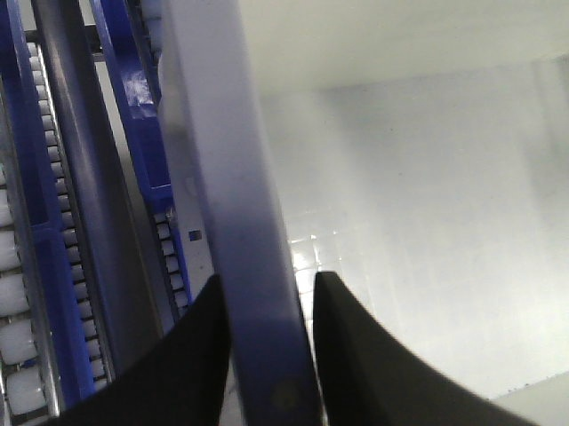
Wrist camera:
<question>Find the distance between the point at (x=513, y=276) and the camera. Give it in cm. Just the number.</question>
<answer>34.2</answer>
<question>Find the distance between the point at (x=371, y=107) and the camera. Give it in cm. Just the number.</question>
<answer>33.7</answer>
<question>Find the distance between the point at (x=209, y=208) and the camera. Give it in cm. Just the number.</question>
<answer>9.3</answer>
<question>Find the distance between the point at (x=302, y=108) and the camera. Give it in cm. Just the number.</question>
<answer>32.5</answer>
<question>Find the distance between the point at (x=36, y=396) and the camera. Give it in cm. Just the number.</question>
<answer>30.0</answer>
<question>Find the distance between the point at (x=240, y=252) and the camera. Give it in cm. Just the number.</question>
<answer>9.2</answer>
